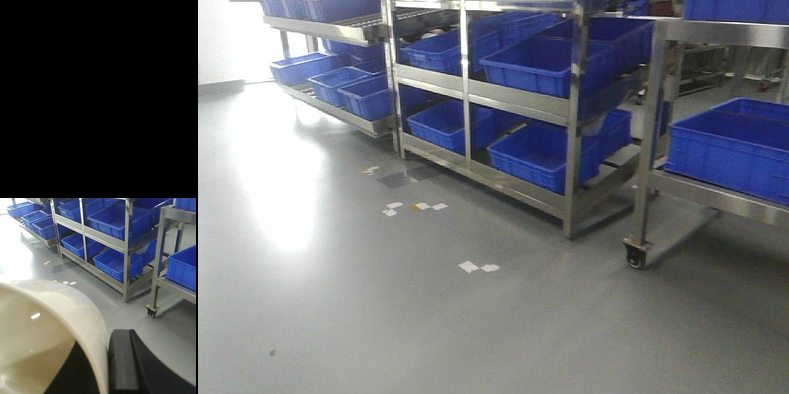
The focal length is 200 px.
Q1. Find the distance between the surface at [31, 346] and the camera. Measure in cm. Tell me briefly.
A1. It's 16 cm away.

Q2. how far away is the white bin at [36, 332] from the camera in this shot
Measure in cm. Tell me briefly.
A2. Around 16 cm.

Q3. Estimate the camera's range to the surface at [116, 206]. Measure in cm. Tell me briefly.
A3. The camera is 186 cm from the surface at [116, 206].

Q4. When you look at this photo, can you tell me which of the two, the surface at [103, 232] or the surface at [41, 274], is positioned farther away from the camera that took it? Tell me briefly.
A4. The surface at [41, 274] is the more distant one.

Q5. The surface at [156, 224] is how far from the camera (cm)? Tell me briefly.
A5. It's about 172 cm away.

